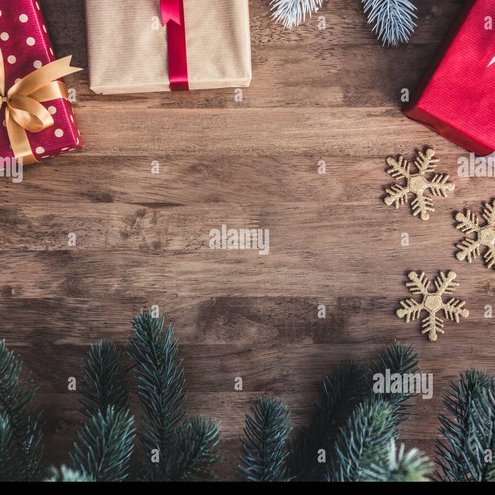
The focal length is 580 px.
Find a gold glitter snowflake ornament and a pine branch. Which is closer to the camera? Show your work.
Gold glitter snowflake ornament: pixel (487, 235), depth ≈ 51.1 cm
Pine branch: pixel (158, 389), depth ≈ 43.2 cm
Compare the depths: 43.2 < 51.1
Answer: pine branch
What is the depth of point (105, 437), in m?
0.378
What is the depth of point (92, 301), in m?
0.512
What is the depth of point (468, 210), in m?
0.514
